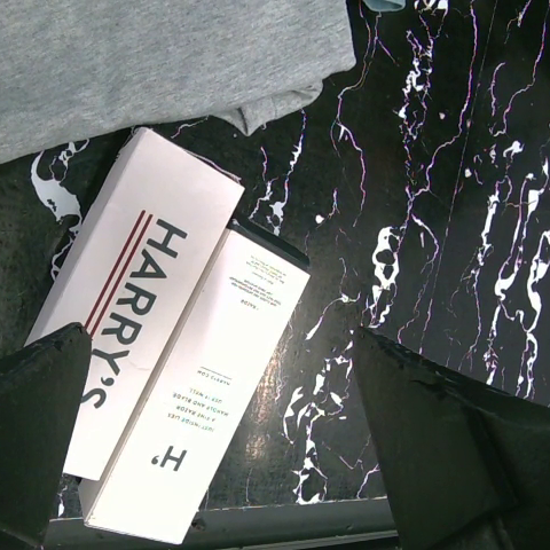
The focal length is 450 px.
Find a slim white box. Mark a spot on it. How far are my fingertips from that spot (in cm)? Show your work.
Where the fingertips would meet: pixel (223, 337), depth: about 14.9 cm
Slim white box: pixel (160, 212), depth: about 21.1 cm
Ahead = object depth - fingertip depth = 21.1 - 14.9 = 6.2 cm
Right of the fingertips: about -3.1 cm
Down from the fingertips: about -5.1 cm
Distance = sqrt(ahead^2 + right^2 + down^2) = sqrt(6.2^2 + (-3.1)^2 + (-5.1)^2) = 8.6 cm
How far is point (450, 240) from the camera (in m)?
0.335
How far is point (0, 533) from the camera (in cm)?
8.9
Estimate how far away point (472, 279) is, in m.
0.349
